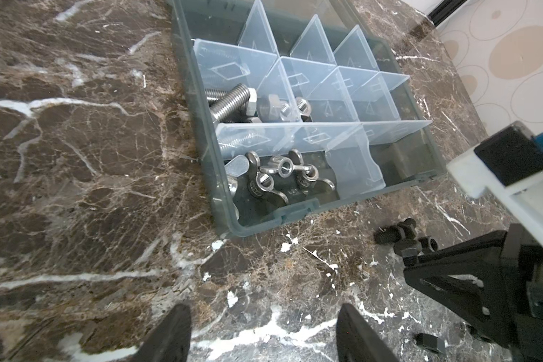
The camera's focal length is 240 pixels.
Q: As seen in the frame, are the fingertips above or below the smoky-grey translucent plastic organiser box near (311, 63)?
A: below
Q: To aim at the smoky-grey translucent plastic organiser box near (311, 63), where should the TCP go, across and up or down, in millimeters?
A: 46 mm to the right and 83 mm up
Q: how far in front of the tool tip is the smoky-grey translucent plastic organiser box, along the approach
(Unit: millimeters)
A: approx. 185 mm
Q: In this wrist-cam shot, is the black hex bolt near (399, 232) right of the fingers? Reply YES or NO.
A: YES
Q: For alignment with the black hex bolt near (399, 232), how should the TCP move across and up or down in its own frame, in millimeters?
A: 155 mm to the right and 78 mm down
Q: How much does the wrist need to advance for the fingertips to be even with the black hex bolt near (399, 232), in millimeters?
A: approx. 151 mm
